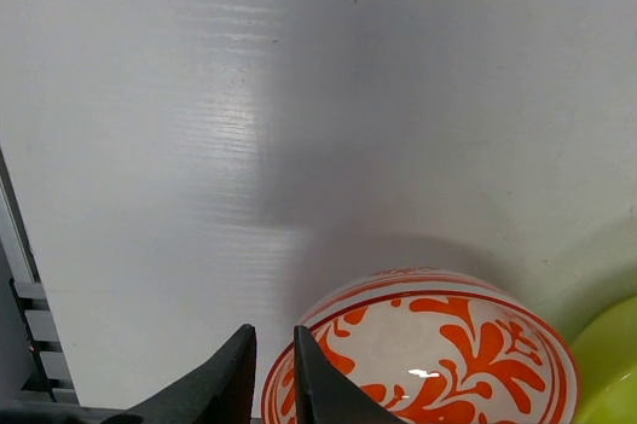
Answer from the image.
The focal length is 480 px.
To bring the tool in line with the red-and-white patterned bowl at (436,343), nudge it right.
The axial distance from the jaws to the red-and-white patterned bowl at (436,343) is 3.0 cm.
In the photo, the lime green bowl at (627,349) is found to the right of the gripper.
